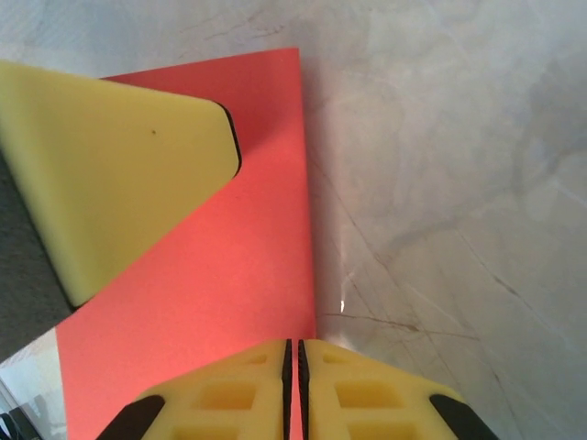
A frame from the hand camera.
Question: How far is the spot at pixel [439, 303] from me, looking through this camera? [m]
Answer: Close to 0.080m.

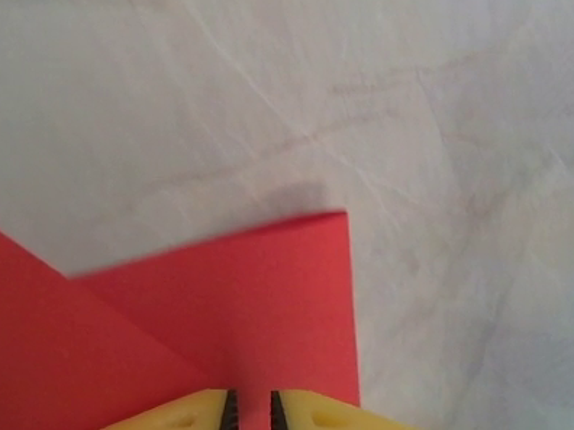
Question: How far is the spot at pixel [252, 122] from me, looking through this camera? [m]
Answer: Close to 0.097m.

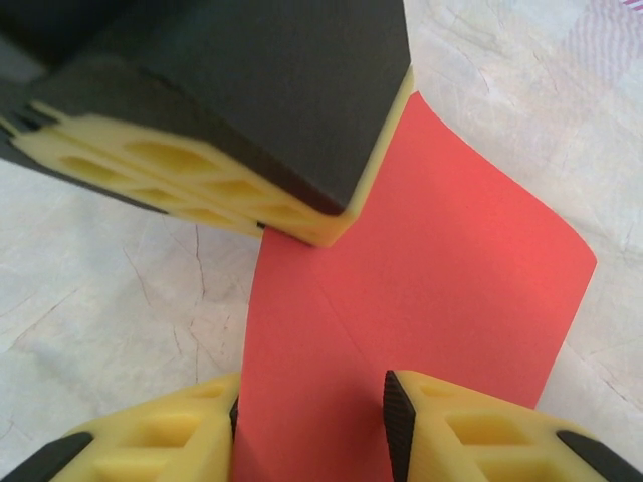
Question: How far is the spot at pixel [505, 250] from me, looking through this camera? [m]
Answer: Close to 0.156m.

